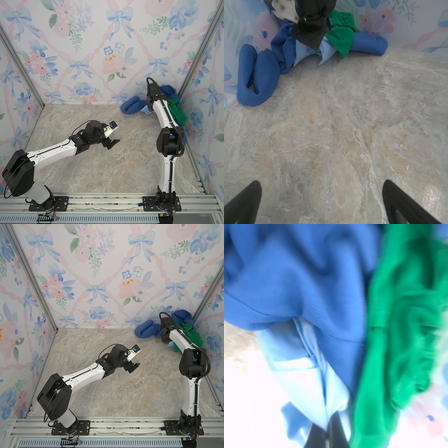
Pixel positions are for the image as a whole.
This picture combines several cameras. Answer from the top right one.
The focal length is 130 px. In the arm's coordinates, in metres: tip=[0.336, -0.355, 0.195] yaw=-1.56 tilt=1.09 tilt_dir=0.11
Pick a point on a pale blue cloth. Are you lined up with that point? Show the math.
Pale blue cloth: at (306, 52)
Going straight down, the gripper lands at: (338, 199)
Error right in the picture: about -0.070 m
Error up in the picture: about 0.379 m
Picture right, in the arm's axes = (cos(yaw), sin(yaw)) = (cos(-1.56), sin(-1.56)) = (0.011, -1.000)
Picture up, in the arm's axes = (-sin(yaw), cos(yaw)) = (1.000, 0.011)
Move = error right * picture right + error up * picture up = -0.070 * (0.011, -1.000) + 0.379 * (1.000, 0.011) = (0.378, 0.074) m
New position = tip + move = (0.336, -0.355) + (0.378, 0.074) = (0.714, -0.281) m
Distance to move = sqrt(0.378^2 + 0.074^2) = 0.385 m
Lined up (within 0.02 m)? 0.385 >= 0.02, so no
